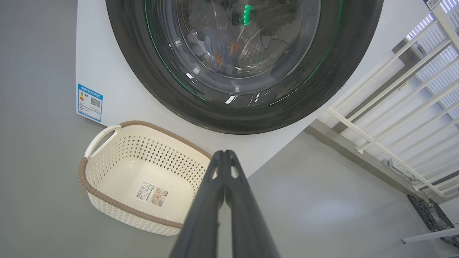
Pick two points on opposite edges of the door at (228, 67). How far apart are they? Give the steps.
Physical size: about 43.2 cm
Endpoints: (131, 67), (356, 67)
Size in the image = 356 - 131 = 225 px
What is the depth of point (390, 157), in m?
1.480
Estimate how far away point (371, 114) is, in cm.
128.0
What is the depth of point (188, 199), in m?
0.499
